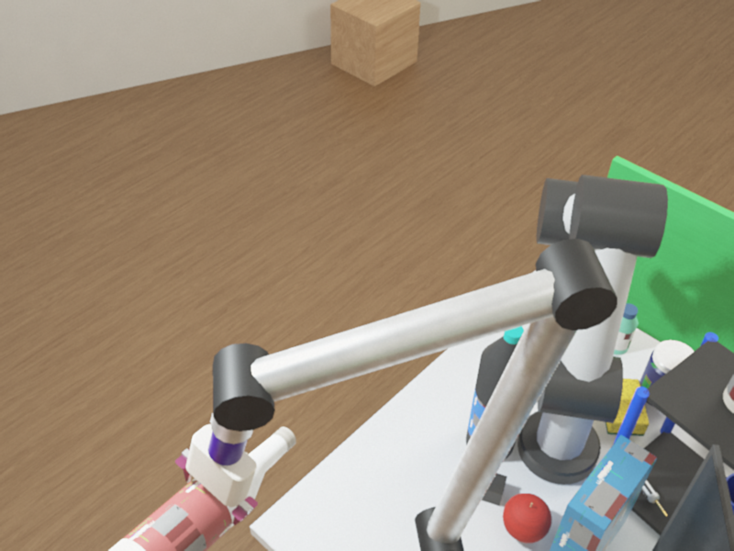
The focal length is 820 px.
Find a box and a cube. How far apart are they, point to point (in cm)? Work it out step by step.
Box: pixel (605, 499), depth ≈ 118.2 cm
Cube: pixel (495, 489), depth ≈ 137.5 cm
Gap across the image ≈ 13.3 cm
Depth gap = 137.5 - 118.2 = 19.3 cm
Distance = √(gap across the image² + depth gap²) = √(13.3² + 19.3²) = 23.4 cm
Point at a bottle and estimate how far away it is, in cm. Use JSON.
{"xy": [200, 509], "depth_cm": 97.5}
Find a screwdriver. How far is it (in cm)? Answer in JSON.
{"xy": [651, 494], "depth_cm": 138.4}
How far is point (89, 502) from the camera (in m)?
2.057
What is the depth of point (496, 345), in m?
1.290
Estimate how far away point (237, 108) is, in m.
3.269
